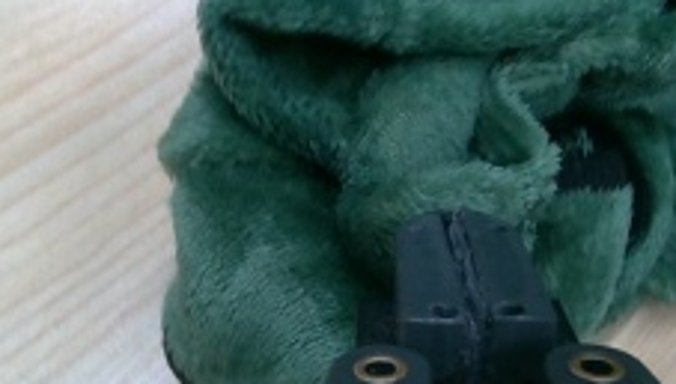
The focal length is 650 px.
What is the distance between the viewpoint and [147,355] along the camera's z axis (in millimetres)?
159

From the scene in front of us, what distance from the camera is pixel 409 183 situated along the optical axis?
0.116 m

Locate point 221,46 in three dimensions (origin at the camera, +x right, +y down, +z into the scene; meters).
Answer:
(-0.024, -0.031, 0.141)

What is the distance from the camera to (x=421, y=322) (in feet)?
0.248

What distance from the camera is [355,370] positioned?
2.74 inches

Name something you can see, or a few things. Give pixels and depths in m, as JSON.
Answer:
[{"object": "green plush cloth", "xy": [454, 108], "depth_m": 0.134}]

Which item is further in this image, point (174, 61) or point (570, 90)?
point (174, 61)

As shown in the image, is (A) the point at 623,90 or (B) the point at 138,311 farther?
(B) the point at 138,311

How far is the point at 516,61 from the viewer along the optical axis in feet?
0.451

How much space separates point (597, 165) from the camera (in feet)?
0.484

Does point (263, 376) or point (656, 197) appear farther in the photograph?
point (656, 197)

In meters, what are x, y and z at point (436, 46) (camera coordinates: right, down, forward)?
(0.020, -0.030, 0.134)

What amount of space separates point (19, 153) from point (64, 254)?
0.035 m

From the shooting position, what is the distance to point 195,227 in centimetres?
13.9

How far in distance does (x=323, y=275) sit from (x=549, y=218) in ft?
0.179

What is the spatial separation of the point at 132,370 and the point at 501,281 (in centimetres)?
10.8

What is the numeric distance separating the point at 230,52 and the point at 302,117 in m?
0.020

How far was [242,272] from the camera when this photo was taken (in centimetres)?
13.2
